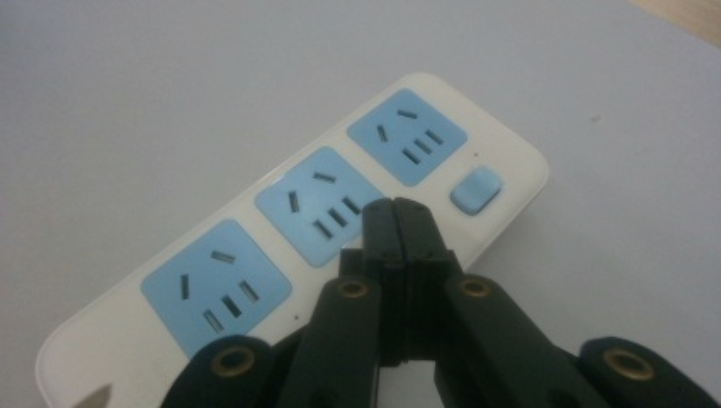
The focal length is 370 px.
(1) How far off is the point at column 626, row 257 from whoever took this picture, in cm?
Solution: 15.2
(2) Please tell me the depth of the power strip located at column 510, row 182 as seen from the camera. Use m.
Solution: 0.131
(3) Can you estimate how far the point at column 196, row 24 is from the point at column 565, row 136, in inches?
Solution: 8.1
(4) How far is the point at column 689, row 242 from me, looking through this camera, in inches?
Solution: 6.1
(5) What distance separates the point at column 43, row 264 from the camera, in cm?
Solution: 14.3
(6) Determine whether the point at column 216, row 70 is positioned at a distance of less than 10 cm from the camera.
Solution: no
